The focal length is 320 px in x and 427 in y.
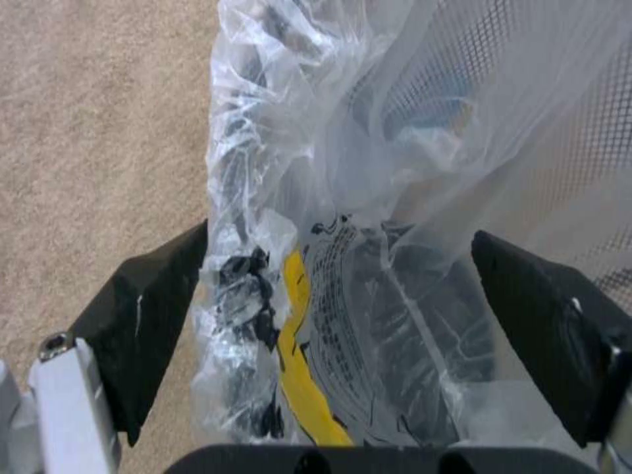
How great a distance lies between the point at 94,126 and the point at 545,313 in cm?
40.9

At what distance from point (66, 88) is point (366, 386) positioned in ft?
1.31

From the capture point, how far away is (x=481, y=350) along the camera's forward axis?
278 mm

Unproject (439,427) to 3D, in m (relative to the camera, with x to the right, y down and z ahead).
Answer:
(0.106, 0.121, 0.272)

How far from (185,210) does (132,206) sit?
0.05 m

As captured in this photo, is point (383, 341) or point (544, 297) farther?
point (383, 341)

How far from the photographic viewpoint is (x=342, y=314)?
27.9 centimetres

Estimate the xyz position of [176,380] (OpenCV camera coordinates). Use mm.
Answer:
(-125, 94, 282)

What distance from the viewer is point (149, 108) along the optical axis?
1.138ft

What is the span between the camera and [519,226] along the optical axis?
0.22m

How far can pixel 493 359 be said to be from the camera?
0.28 m

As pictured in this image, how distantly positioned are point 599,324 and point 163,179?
1.121ft

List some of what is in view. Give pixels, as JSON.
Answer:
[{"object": "plastic bag", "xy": [368, 198]}]

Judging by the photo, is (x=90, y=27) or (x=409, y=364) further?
(x=90, y=27)

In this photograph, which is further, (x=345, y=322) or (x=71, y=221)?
(x=71, y=221)

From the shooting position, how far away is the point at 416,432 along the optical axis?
0.889ft

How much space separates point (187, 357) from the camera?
293 millimetres

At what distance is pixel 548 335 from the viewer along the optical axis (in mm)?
87
